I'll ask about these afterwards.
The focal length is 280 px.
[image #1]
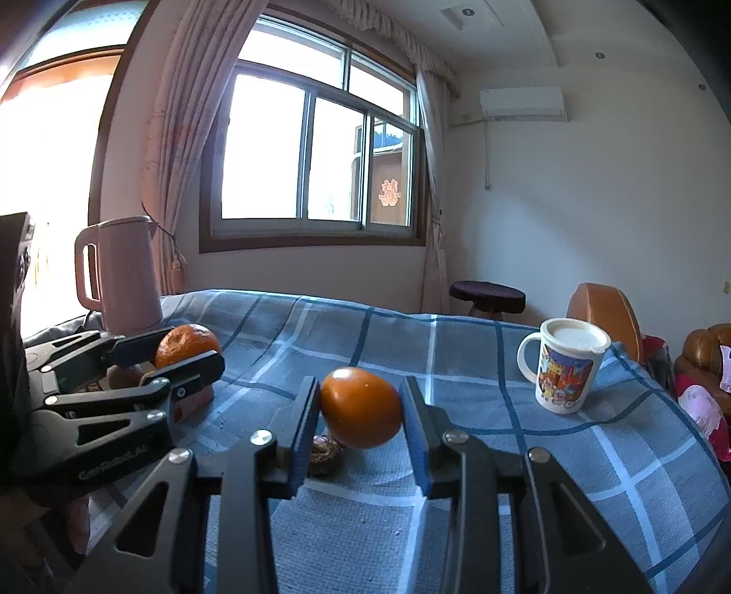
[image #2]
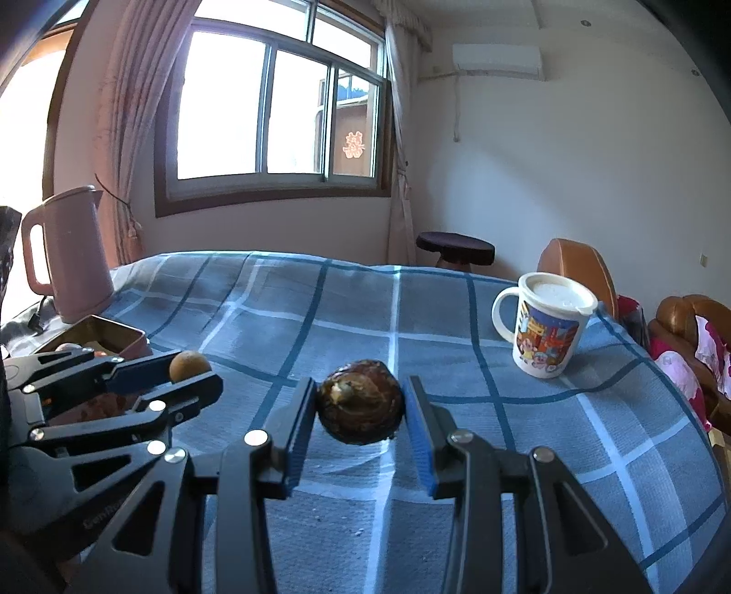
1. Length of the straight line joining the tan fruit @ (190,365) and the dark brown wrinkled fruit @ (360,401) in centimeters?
9.5 cm
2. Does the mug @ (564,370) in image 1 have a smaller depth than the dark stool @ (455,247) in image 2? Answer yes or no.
Yes
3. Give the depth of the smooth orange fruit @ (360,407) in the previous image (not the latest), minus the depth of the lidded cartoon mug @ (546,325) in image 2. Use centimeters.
-12.7 cm
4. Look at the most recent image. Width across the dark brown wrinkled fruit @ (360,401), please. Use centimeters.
3.6 cm
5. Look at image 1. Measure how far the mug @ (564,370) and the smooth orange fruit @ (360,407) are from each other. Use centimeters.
26.9 cm
